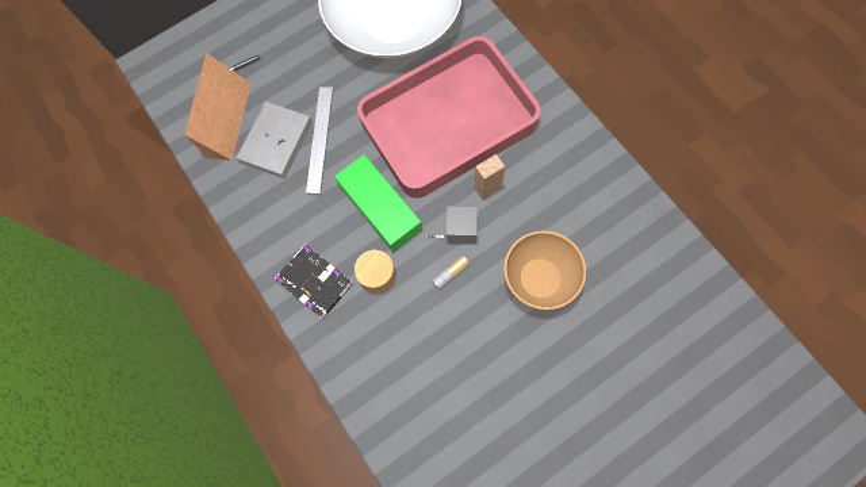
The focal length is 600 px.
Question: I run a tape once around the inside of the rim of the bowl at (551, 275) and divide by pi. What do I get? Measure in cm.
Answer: around 9.1 cm

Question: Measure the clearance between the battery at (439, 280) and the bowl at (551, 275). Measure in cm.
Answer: around 5.1 cm

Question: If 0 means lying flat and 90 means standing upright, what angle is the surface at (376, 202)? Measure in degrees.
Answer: around 0°

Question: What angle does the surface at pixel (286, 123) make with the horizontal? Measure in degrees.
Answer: around 0°

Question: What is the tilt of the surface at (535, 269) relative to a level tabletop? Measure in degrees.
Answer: around 0°

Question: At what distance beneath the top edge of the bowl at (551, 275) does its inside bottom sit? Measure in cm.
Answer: around 4.2 cm

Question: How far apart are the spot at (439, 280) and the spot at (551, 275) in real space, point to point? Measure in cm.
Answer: around 14.1 cm

